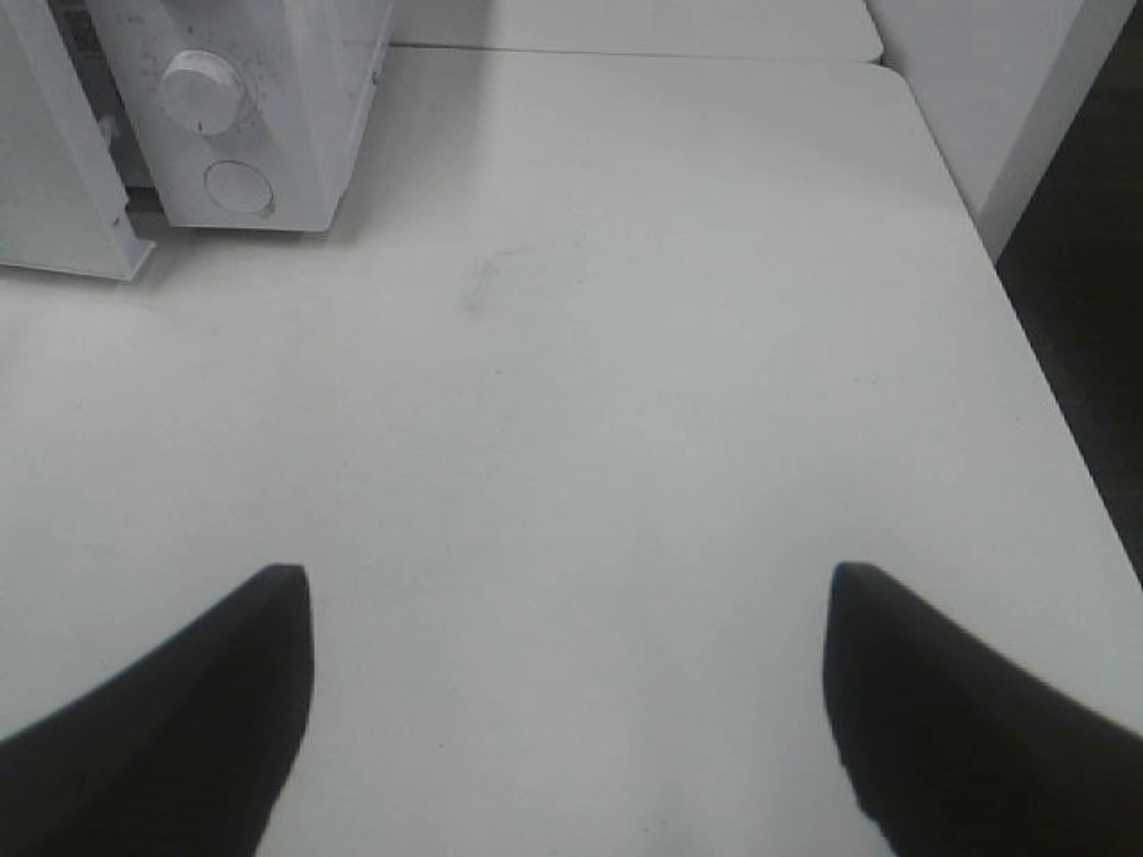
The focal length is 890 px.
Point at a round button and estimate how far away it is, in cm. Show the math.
Position in the image: (200, 88)
Edge pixels: (184, 127), (219, 57)
Size in pixels = √((219 − 184)² + (127 − 57)²) = 78 px
Actual size ≈ 4.0 cm
Distance = focal length × actual size ÷ size in pixels = 890 × 4.0 ÷ 78 = 45.6 cm
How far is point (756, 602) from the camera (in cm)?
38.6
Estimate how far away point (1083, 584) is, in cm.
39.8
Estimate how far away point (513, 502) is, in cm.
41.6
